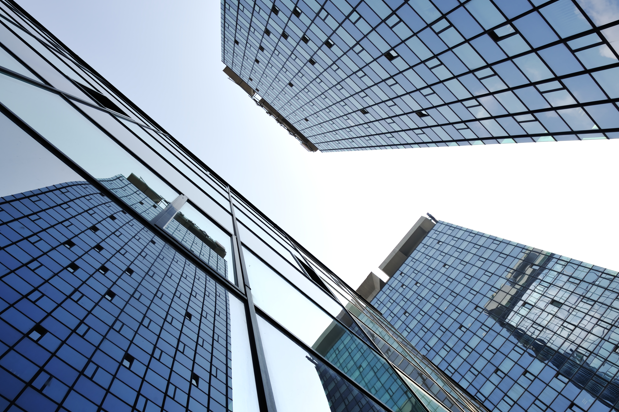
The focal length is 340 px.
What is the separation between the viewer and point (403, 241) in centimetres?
7793

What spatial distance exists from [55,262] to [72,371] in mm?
15482

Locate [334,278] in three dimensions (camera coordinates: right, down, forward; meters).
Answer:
(1.92, 5.50, 25.66)

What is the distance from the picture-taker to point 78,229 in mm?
24771

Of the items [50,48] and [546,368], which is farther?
[546,368]

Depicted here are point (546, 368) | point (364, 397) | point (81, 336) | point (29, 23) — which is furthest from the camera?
point (546, 368)

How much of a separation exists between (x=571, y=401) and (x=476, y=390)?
974 centimetres

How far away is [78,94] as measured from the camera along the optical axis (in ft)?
23.1

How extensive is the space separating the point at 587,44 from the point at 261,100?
63.4m

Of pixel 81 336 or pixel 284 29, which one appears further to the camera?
pixel 284 29

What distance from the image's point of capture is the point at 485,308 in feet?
154

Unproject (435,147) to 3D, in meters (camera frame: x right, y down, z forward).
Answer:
(12.00, -5.56, 31.90)

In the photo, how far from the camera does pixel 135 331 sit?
10901mm

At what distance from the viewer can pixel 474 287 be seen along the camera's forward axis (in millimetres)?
51078

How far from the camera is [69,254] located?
19866 mm

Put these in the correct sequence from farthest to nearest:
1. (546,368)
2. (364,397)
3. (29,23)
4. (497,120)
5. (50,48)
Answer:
(546,368) → (497,120) → (29,23) → (50,48) → (364,397)

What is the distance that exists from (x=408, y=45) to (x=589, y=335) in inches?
1496

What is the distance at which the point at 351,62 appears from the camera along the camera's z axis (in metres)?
26.4

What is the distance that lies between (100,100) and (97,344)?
628 centimetres

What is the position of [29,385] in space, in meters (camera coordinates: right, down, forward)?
(-1.90, 1.22, 2.32)

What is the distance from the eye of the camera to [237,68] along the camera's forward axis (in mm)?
60013

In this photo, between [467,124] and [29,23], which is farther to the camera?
[467,124]

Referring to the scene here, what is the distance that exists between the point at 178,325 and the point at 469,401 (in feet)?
85.6
